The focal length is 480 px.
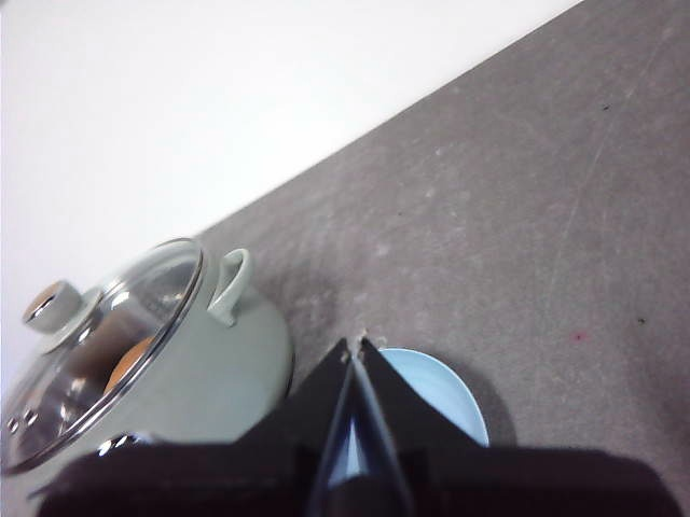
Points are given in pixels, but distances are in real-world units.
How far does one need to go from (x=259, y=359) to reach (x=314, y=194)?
1.234 ft

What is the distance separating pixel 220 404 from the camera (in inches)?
14.47

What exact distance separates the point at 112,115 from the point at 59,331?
0.50 metres

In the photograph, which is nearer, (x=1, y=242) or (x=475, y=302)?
(x=475, y=302)

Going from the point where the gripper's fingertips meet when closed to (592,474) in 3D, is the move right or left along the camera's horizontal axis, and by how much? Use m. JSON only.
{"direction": "right", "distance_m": 0.027}

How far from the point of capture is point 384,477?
8.5 cm

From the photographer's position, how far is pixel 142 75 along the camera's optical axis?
2.417 ft

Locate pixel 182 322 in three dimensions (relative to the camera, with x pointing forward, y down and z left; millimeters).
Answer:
(359, 48, 126)

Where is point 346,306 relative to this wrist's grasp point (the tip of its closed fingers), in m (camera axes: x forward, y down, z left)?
(0.352, 0.024, 0.007)

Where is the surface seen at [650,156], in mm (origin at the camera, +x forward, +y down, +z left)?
(380, -78, -231)

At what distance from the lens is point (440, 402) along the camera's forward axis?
33.2 cm

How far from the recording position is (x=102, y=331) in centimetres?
50.7

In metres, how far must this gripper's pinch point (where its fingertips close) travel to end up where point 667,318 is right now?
0.24

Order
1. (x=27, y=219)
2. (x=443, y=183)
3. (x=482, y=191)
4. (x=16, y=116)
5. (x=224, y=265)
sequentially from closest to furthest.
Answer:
(x=224, y=265), (x=482, y=191), (x=443, y=183), (x=16, y=116), (x=27, y=219)

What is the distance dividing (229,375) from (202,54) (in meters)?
0.53

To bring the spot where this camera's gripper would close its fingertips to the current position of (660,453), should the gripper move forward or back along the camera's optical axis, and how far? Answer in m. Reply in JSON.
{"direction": "forward", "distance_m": 0.107}

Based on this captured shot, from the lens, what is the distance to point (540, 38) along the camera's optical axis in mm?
643

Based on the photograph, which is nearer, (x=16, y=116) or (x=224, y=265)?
(x=224, y=265)

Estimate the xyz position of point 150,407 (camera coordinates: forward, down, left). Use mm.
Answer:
(338, 104, 140)

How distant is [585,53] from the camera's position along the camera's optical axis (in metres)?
0.55

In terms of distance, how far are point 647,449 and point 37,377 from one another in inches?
19.83

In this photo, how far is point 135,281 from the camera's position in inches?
19.69

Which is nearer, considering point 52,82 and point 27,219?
point 52,82

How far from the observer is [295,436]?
0.08 meters

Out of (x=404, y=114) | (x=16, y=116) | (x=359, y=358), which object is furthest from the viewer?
(x=16, y=116)

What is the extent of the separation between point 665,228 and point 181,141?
707 millimetres

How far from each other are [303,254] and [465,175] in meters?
0.22
